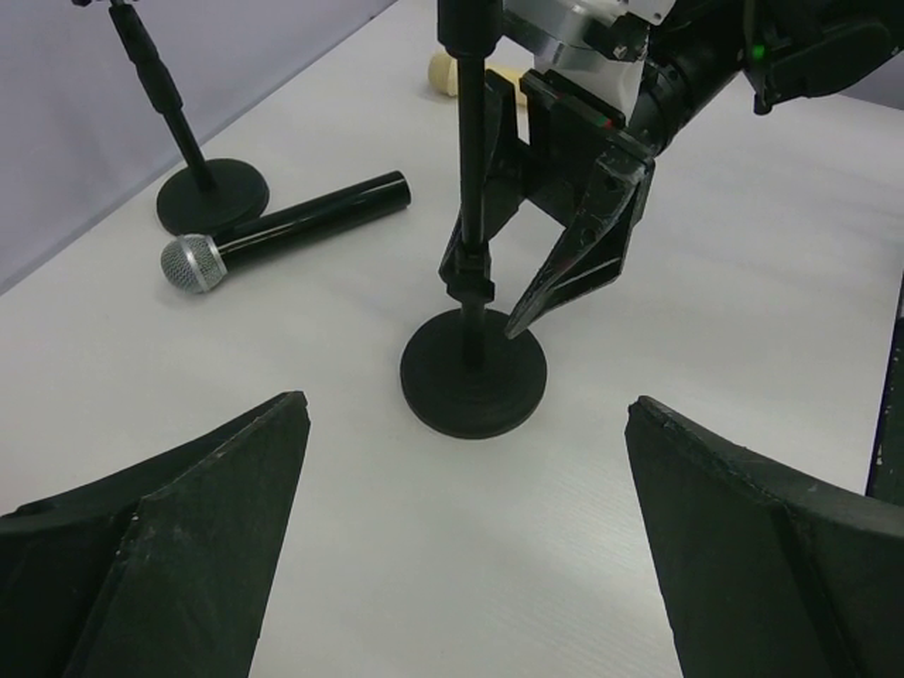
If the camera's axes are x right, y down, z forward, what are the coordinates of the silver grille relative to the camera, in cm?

(-22.3, -6.0, 45.9)

